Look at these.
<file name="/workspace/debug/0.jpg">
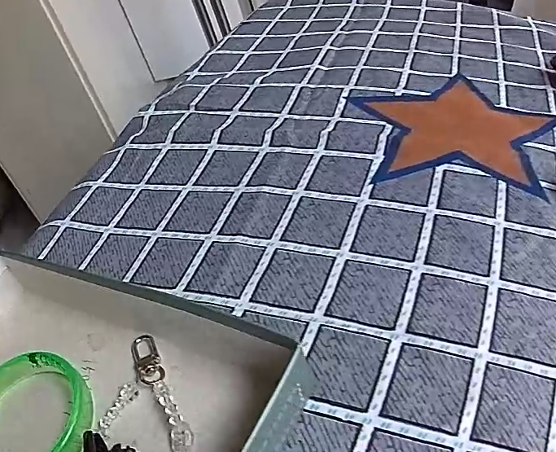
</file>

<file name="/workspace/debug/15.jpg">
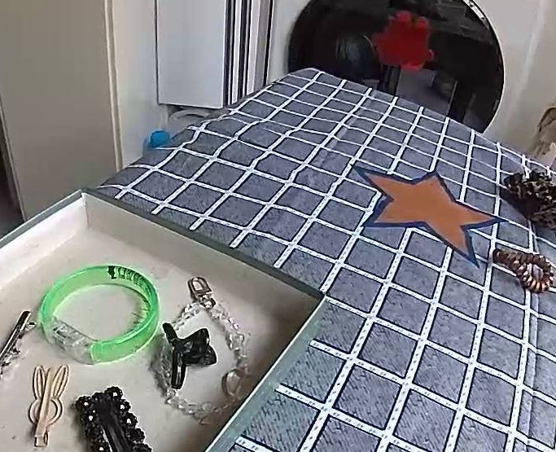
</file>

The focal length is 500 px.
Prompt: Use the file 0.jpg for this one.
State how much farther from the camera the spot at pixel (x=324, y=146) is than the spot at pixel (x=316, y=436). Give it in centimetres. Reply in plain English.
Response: 14.5 cm farther.

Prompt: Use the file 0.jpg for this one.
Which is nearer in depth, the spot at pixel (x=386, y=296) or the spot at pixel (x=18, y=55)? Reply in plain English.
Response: The spot at pixel (x=386, y=296), it seems.

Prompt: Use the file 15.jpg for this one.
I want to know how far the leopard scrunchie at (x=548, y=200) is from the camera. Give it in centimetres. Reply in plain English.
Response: The leopard scrunchie at (x=548, y=200) sits about 47.9 cm away.

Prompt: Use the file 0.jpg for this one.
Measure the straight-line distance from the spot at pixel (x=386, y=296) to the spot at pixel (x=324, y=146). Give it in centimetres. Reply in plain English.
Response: Looks like 13.3 cm.

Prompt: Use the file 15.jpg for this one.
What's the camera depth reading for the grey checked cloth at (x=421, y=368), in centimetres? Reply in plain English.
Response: 31.2 cm, roughly.

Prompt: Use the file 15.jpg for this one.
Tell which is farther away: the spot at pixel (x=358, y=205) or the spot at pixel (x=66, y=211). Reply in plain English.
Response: That's the spot at pixel (x=358, y=205).

